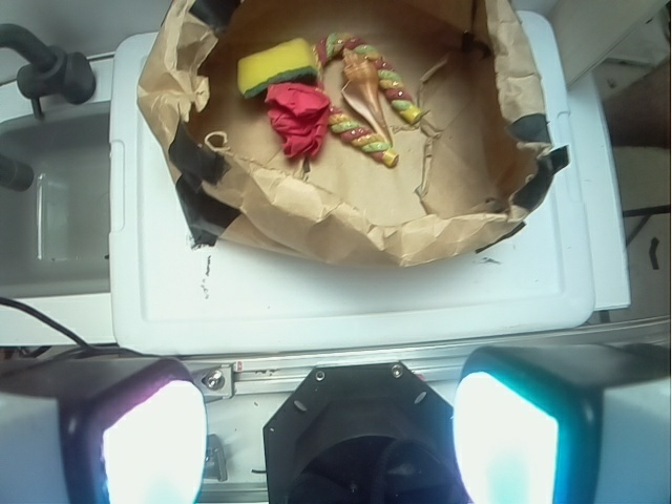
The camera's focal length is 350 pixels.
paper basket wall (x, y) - (x=168, y=72)
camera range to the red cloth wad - 25.0 cm
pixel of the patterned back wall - Not in frame
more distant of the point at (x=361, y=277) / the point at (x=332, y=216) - The point at (x=361, y=277)
